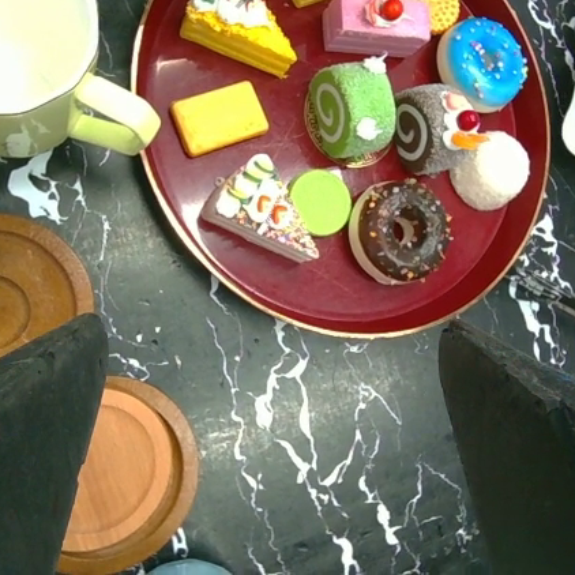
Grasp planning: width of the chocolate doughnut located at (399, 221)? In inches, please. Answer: approximately 2.7 in
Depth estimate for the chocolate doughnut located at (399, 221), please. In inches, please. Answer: approximately 15.8 in
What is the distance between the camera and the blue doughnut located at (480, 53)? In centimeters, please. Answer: approximately 41.0 cm
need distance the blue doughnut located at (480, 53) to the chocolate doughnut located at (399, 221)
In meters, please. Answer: approximately 0.132 m
